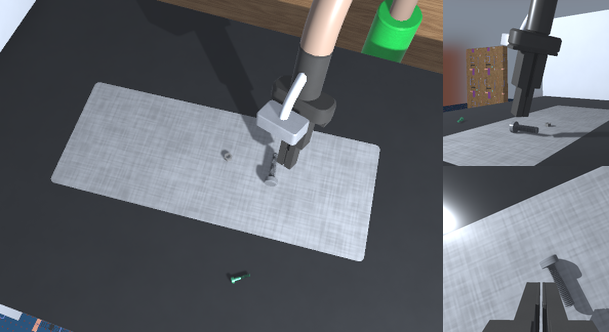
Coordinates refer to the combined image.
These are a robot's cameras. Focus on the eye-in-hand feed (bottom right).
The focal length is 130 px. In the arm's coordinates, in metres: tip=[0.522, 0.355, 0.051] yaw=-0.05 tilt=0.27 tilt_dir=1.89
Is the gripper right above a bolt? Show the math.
Bolt: pixel (557, 279)
Where the gripper would land: (544, 287)
Error right in the picture ≈ 0.015 m
Error up in the picture ≈ 0.012 m
Picture right, in the arm's axes = (cos(yaw), sin(yaw)) = (cos(-0.05), sin(-0.05)) = (0.999, -0.050)
Picture up, in the arm's axes = (-sin(yaw), cos(yaw)) = (0.050, 0.999)
Move = error right × picture right + error up × picture up = 0.015 × (0.999, -0.050) + 0.012 × (0.050, 0.999) = (0.016, 0.011) m
New position = tip + move = (0.522, 0.355) + (0.016, 0.011) = (0.538, 0.366) m
Length of the move = √(0.016² + 0.011²) = 0.019 m
Lined up (within 0.02 m)? 0.019 < 0.02, so yes
